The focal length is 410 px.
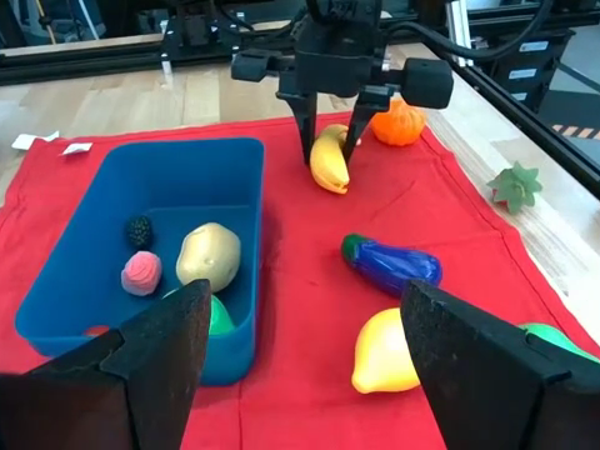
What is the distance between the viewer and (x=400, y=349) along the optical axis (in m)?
0.219

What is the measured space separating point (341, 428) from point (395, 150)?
0.945ft

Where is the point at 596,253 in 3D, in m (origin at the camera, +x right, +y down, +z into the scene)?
(0.224, 0.021, 0.319)

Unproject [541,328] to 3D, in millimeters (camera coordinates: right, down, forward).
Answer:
(137, 59, 238)

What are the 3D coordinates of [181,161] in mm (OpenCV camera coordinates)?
(-100, -53, 336)

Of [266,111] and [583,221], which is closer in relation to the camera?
[583,221]

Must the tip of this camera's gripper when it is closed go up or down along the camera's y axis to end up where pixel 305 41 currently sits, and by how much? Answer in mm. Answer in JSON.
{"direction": "up", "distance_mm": 151}

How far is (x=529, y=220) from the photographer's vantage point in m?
0.348

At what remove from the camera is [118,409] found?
54mm

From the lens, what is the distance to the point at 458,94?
1.729ft

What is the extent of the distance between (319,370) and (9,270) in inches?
10.19

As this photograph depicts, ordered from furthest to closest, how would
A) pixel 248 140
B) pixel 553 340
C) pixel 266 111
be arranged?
pixel 266 111
pixel 248 140
pixel 553 340

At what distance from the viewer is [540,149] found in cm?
43.0

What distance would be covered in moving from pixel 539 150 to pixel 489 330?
418mm

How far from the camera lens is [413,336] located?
10.0 centimetres

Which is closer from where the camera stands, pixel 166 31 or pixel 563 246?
pixel 563 246

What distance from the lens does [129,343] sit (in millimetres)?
67

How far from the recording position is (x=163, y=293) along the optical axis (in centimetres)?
29.0

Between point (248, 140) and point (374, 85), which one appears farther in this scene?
point (374, 85)

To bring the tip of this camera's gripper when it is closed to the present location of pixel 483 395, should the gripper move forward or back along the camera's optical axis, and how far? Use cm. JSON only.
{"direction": "back", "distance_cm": 3.6}

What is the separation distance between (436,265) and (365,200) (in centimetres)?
10.9

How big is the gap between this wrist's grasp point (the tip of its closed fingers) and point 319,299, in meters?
0.179

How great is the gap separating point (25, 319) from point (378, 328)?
188mm

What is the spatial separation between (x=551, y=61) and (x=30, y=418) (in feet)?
2.807

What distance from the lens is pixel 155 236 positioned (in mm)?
333

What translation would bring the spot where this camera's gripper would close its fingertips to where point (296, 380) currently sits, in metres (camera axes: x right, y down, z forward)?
(-0.005, 0.073, 0.131)

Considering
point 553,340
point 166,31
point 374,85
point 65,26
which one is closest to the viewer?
point 553,340
